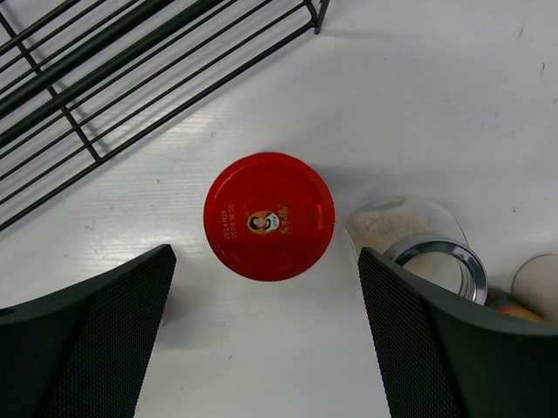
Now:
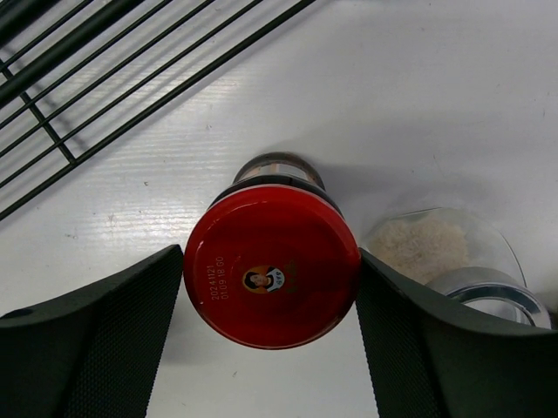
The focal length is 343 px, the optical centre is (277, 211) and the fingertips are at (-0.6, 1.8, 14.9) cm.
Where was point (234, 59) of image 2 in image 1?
[234, 80]
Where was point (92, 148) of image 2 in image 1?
[115, 149]
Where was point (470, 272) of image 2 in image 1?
[422, 234]
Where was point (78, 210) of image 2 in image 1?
[97, 204]
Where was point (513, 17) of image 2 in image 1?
[454, 51]
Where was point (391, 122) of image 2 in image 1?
[362, 130]
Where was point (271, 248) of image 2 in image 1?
[269, 197]
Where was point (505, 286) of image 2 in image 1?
[448, 242]
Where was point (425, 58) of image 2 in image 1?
[387, 81]
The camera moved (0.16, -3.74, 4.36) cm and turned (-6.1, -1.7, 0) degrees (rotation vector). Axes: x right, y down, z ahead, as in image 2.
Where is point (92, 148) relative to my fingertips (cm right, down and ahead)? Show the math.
In image 1: (115, 149)
Lens distortion: small
With the camera's turn undone = (115, 149) rotated by (6.1, 1.7, 0) degrees = (123, 112)
Shift in y = 112 - 148 = -36 px
Pixels from centre = 112 - 211 = -99 px
Depth = (focal length * move down - pixels from centre * move ahead) / shift = (343 * (-3.74) - (-99) * 4.36) / (-36) = (-1282.82 - (-431.64)) / (-36) = -851.18 / (-36) = 23.6 cm
Right of the camera ≈ -12.9 cm
Down from the camera ≈ -4.4 cm
Offset = (right, down, depth) - fingertips = (-12.9, -4.4, 23.6) - (-0.6, 1.8, 14.9) = (-12.3, -6.2, 8.7) cm
Would closing now pinch that exact spot? no
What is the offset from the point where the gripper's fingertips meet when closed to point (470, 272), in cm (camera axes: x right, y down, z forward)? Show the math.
In image 1: (422, 234)
Lens distortion: small
With the camera's turn undone = (422, 234) rotated by (6.1, 1.7, 0) degrees = (434, 198)
Shift in y = 198 - 272 = -74 px
Pixels from centre = 198 - 211 = -13 px
Depth = (focal length * move down - pixels from centre * move ahead) / shift = (343 * (-3.74) - (-13) * 4.36) / (-74) = (-1282.82 - (-56.68)) / (-74) = -1226.14 / (-74) = 16.6 cm
Right of the camera = (x - centre x) * depth / focal length = (470 - 277) * 16.6 / 343 = 9.3 cm
Down from the camera = (y - centre y) * depth / focal length = (272 - 211) * 16.6 / 343 = 3.0 cm
Offset = (right, down, depth) - fingertips = (9.3, 3.0, 16.6) - (-0.6, 1.8, 14.9) = (9.9, 1.2, 1.7) cm
Would closing now pinch that exact spot? no
